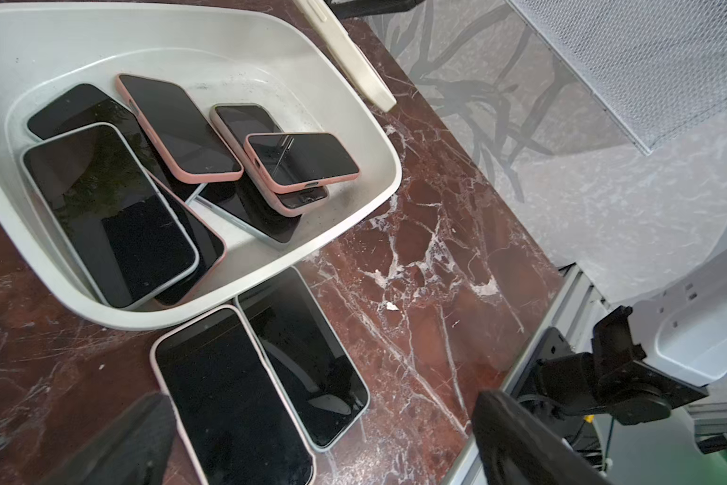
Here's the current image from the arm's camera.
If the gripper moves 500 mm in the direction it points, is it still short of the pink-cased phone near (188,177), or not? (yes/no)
No.
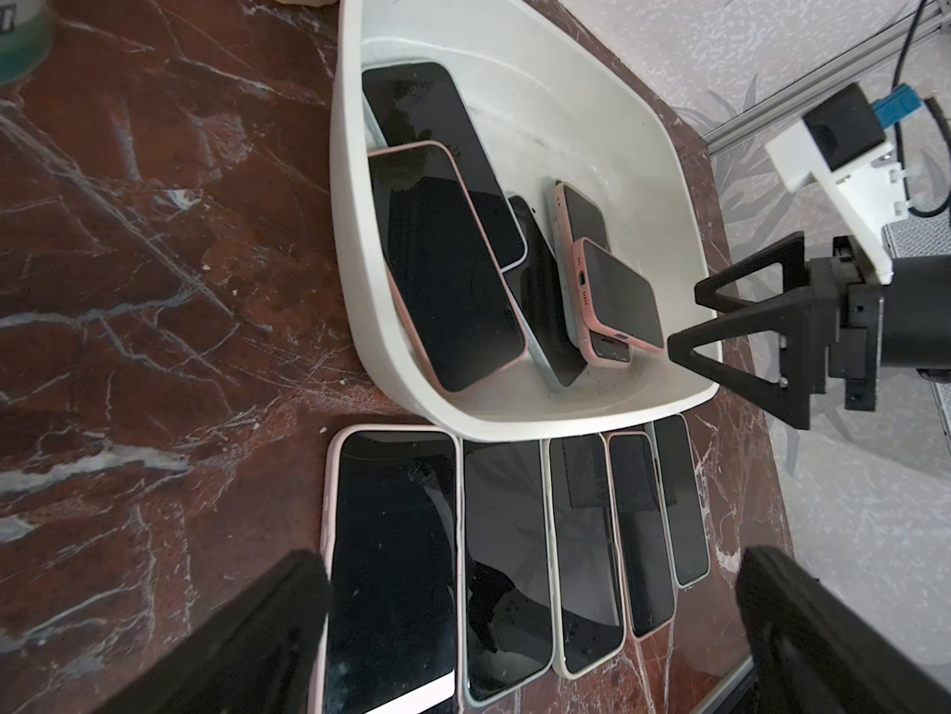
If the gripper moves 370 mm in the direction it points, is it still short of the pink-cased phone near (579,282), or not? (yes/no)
No.
